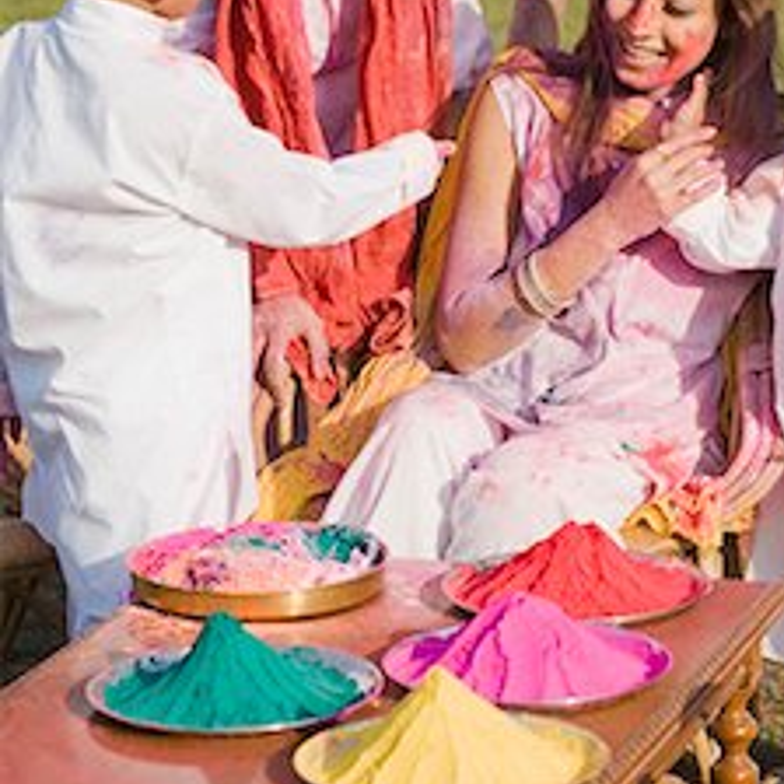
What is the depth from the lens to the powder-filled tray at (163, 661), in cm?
306.1
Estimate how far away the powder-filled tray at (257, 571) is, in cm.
336.4
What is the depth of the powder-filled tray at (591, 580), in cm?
337.5
